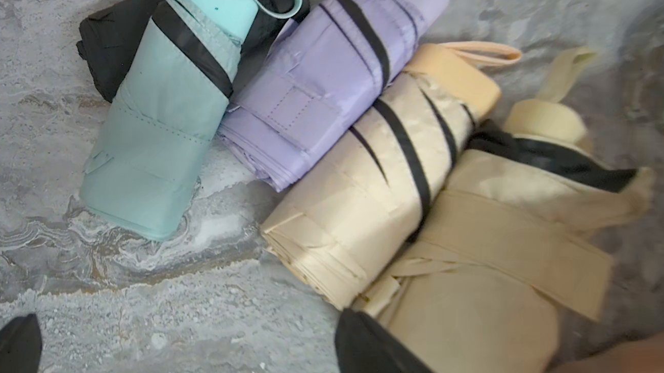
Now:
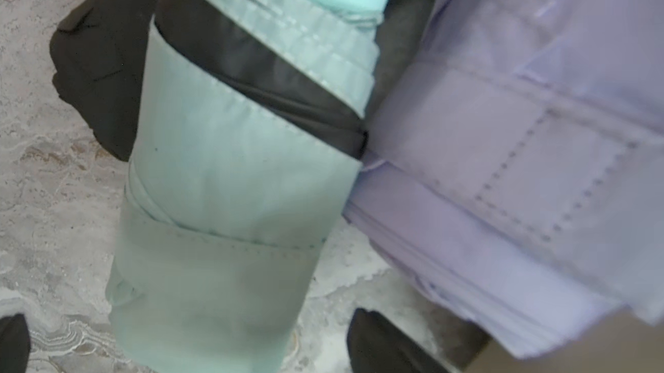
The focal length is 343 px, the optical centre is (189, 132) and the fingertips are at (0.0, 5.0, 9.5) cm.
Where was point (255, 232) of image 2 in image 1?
[178, 124]
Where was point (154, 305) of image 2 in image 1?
[117, 166]
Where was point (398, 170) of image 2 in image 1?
[243, 109]
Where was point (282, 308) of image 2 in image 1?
[184, 171]
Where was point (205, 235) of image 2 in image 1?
[154, 121]
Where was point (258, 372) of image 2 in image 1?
[170, 213]
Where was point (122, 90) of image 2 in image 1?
[119, 57]
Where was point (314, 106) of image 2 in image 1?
[212, 67]
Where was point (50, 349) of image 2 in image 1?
[5, 245]
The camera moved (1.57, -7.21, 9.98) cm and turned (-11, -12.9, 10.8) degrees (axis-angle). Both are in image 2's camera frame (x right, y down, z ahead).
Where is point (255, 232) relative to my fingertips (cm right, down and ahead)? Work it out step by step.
Match in image 1: (178, 124)
Lens distortion: small
With the camera's turn undone = (178, 124) rotated by (11, 12.9, -10.8) degrees = (249, 51)
Shift in y = 51 - 232 = -181 px
Pixels from centre = 51 - 132 = -81 px
Depth = (focal length * move down - pixels from centre * move ahead) / shift = (343 * (-7.21) - (-81) * 9.98) / (-181) = (-2473.03 - (-808.38)) / (-181) = -1664.65 / (-181) = 9.2 cm
Right of the camera ~ 1.8 cm
Down from the camera ~ 2.5 cm
From the fingertips = (right, down, depth) - fingertips = (1.8, 2.5, 9.2) - (0.0, 5.0, 9.5) = (1.8, -2.5, -0.3) cm
If I closed now, would that point be between the fingertips? no
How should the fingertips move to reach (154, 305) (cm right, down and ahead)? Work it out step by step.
Match in image 1: (117, 166)
Lens distortion: small
With the camera's turn undone = (117, 166) rotated by (11, 12.9, -10.8) degrees = (196, 105)
Shift in y = 105 - 305 = -200 px
Pixels from centre = 105 - 132 = -27 px
Depth = (focal length * move down - pixels from centre * move ahead) / shift = (343 * (-7.21) - (-27) * 9.98) / (-200) = (-2473.03 - (-269.46)) / (-200) = -2203.57 / (-200) = 11.0 cm
Right of the camera ~ -1.1 cm
Down from the camera ~ 5.2 cm
From the fingertips = (right, down, depth) - fingertips = (-1.1, 5.2, 11.0) - (0.0, 5.0, 9.5) = (-1.1, 0.2, 1.5) cm
If I closed now, would that point be between the fingertips? maybe
